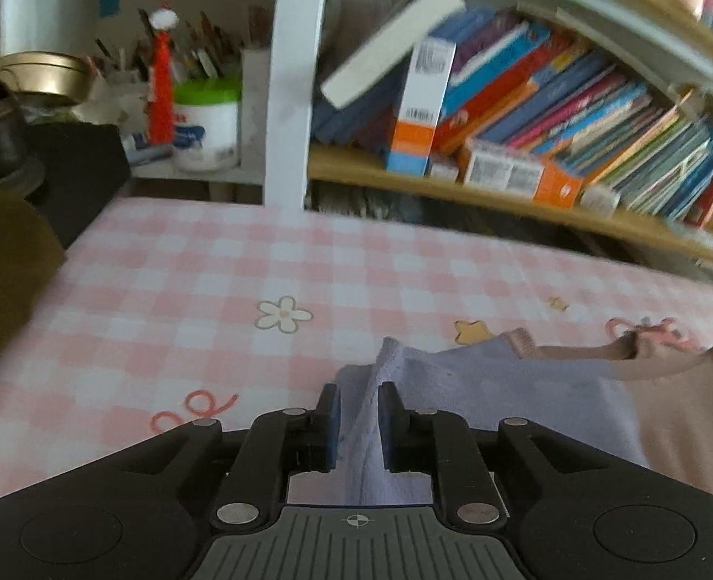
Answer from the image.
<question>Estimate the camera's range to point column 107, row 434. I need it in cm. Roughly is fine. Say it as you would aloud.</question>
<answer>nineteen centimetres</answer>
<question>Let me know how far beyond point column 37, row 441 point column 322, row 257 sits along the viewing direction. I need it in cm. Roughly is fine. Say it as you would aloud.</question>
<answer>eighteen centimetres</answer>
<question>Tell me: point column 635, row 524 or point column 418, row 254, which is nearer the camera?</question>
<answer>point column 635, row 524</answer>
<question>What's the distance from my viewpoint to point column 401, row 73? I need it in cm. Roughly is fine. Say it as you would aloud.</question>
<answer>thirty-seven centimetres</answer>
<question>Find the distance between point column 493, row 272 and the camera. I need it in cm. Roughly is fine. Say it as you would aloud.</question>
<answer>thirty-seven centimetres</answer>
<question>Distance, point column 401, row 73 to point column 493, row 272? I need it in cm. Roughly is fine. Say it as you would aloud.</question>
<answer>twenty-two centimetres</answer>
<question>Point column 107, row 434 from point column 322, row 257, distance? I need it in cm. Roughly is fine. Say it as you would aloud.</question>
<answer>twenty-two centimetres</answer>
